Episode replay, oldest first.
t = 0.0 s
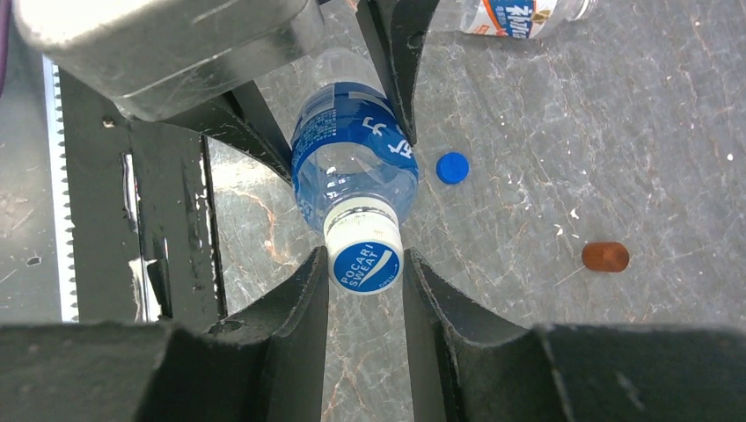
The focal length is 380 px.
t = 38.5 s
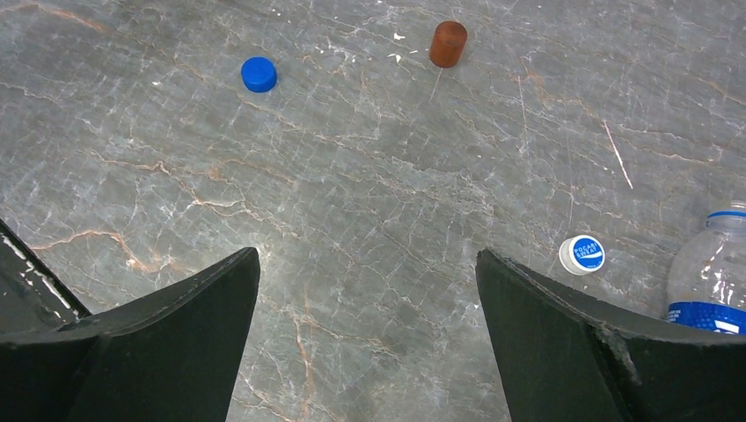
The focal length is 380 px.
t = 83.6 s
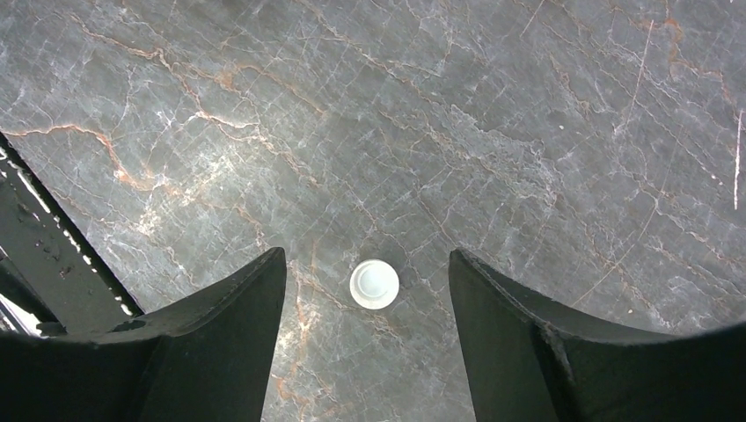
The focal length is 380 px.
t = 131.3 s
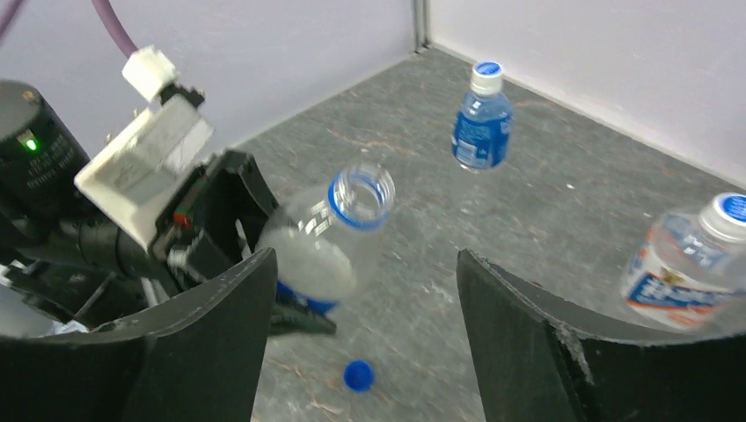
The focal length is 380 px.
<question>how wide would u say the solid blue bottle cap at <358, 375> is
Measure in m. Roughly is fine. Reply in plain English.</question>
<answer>Something like 0.03 m.</answer>
